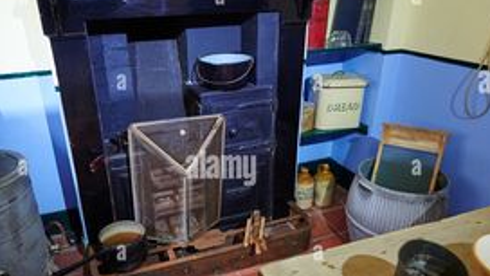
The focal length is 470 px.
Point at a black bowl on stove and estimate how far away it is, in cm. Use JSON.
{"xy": [224, 71], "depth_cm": 183.5}
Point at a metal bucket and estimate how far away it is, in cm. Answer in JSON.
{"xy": [6, 226], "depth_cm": 165.2}
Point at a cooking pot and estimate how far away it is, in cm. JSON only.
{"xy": [114, 249], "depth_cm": 178.1}
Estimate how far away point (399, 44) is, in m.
2.229
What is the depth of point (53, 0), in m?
1.548
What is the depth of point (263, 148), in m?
2.020
